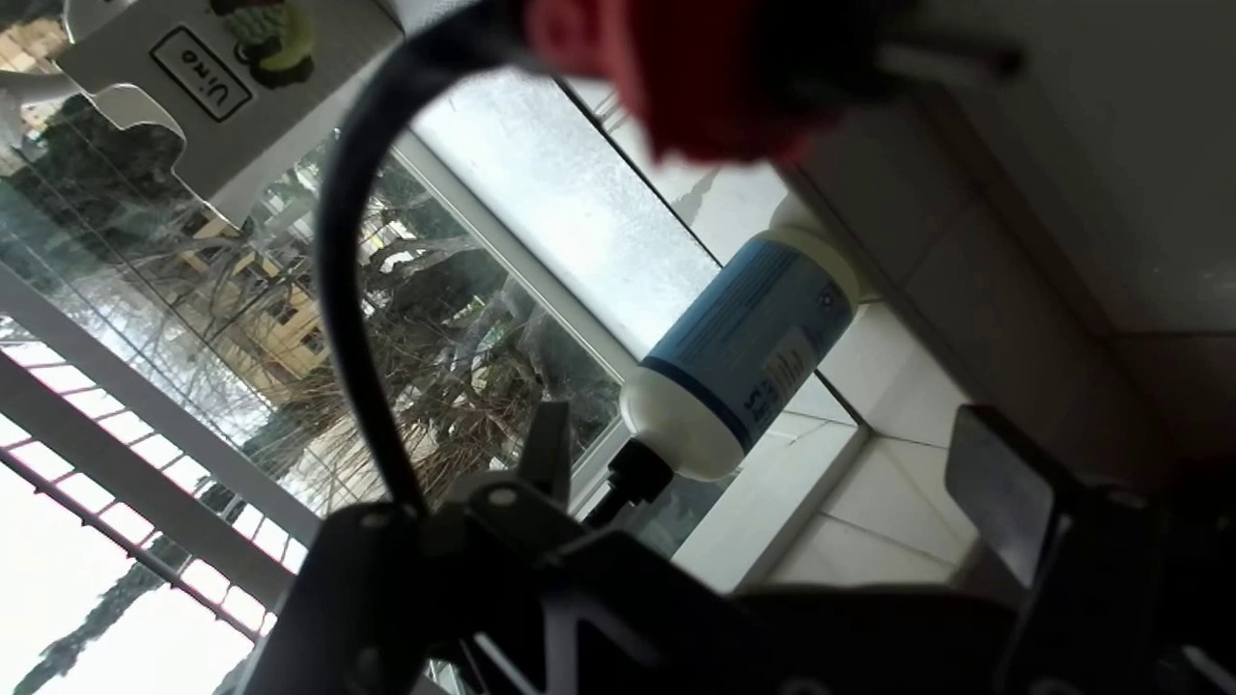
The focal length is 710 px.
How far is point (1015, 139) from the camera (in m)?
0.34
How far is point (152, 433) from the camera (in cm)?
52.6
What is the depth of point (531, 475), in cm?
12.6
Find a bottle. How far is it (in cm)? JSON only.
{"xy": [727, 368], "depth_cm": 31.1}
